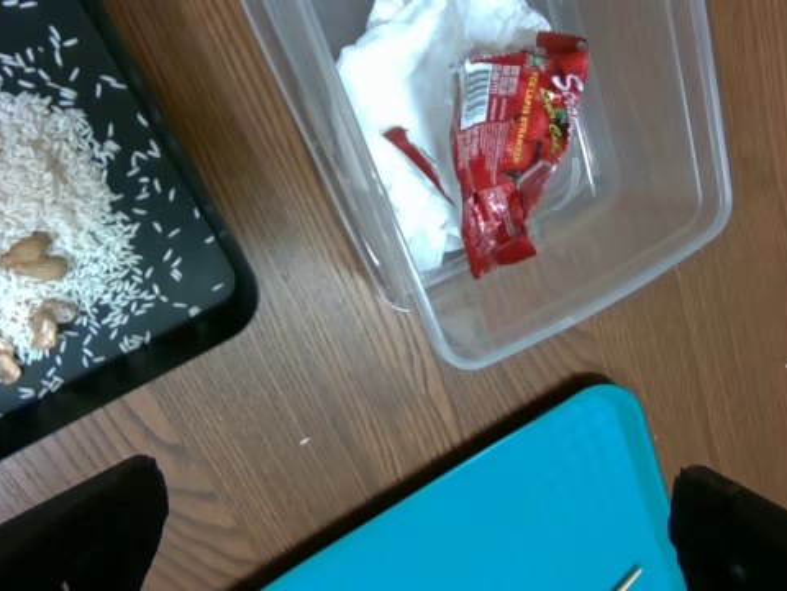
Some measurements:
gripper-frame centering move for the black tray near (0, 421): left by 21.9 centimeters, down by 10.7 centimeters
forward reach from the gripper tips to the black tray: 14.7 centimeters
